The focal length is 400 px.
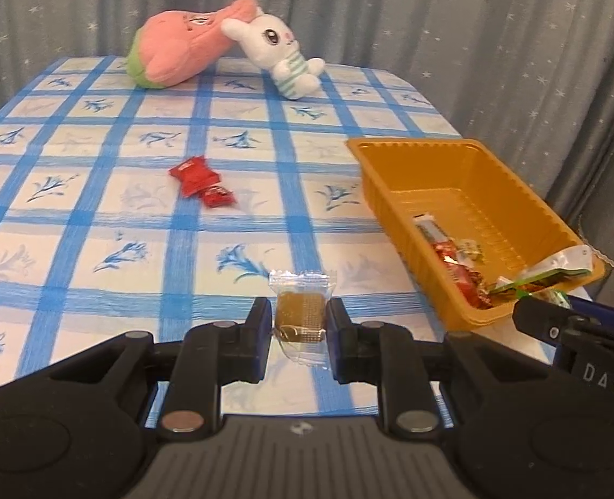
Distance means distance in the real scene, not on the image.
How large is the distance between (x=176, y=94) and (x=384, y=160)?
37.2cm

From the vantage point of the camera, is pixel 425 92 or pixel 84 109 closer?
pixel 84 109

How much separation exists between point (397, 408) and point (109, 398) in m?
0.052

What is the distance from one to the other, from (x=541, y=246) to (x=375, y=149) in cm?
22.9

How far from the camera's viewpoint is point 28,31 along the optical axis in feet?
2.163

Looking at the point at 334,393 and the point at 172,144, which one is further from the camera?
the point at 172,144

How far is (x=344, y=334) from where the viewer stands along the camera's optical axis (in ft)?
0.349

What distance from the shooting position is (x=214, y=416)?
0.065 m

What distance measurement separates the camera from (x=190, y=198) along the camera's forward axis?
1.394 feet

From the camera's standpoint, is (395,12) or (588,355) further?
(395,12)

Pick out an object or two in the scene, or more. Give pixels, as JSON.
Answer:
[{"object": "clear-wrapped brown square candy", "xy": [299, 319]}]

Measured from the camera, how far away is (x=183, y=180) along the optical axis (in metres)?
0.421

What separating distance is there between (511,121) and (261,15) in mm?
882

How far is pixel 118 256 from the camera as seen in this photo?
346mm

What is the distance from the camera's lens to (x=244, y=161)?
1.606ft

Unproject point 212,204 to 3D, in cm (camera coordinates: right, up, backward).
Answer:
(-9.9, 4.7, -41.4)

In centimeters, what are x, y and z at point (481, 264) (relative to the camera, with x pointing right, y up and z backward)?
(19.4, -2.0, -41.9)

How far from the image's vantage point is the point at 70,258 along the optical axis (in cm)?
33.1
